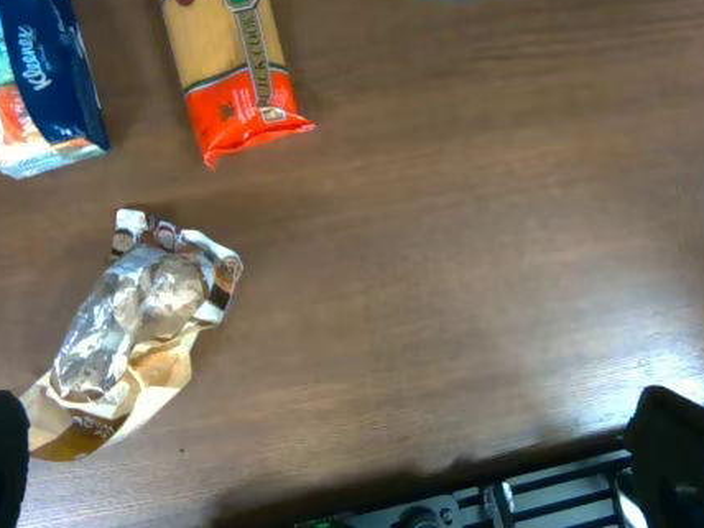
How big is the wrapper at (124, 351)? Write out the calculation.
Physical size ≈ 17.7 cm
Opposite edges: (69, 459), (187, 231)
Size in the image = √((187 − 69)² + (459 − 231)²) = 257 px
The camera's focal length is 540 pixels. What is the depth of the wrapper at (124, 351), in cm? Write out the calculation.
Distance = focal length × physical size / size in the image = 540 × 17.7 / 257 = 37.2 cm
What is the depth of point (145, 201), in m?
0.42
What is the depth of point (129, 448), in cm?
40.4
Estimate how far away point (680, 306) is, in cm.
44.9
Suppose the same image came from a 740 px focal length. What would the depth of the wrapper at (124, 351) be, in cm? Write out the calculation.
Distance = focal length × physical size / size in the image = 740 × 17.7 / 257 = 51.0 cm
